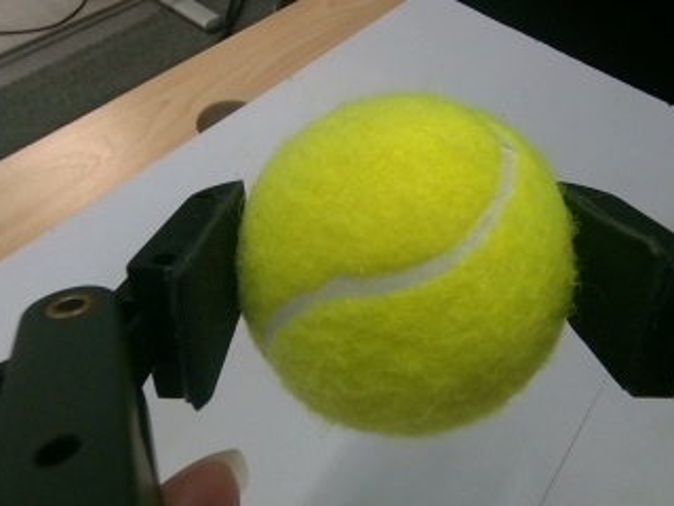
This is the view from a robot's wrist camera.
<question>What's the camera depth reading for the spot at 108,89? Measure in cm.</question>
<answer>140.8</answer>
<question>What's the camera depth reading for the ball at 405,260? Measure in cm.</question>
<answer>7.5</answer>
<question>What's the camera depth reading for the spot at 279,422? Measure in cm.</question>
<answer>22.1</answer>
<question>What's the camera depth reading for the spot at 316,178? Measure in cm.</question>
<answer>8.5</answer>
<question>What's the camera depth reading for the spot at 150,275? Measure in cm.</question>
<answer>7.7</answer>
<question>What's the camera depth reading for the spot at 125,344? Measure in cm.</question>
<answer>6.9</answer>
